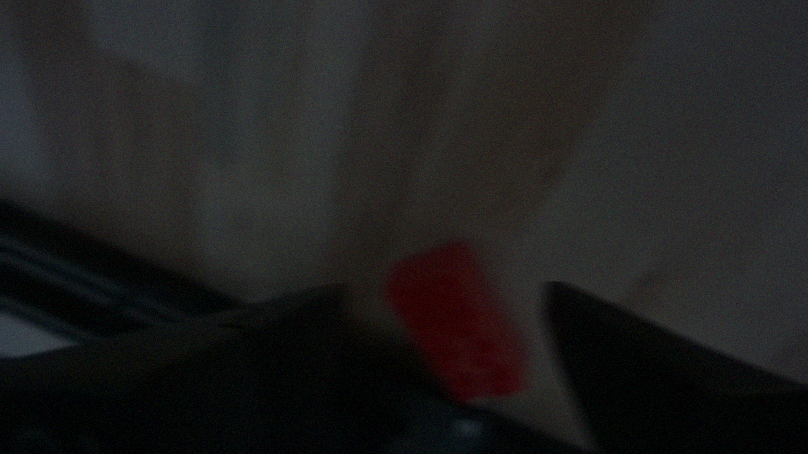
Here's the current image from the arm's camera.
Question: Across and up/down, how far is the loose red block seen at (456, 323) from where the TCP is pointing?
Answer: Right by 7 millimeters, down by 25 millimeters.

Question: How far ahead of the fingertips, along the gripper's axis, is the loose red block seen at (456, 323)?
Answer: 29 millimeters.

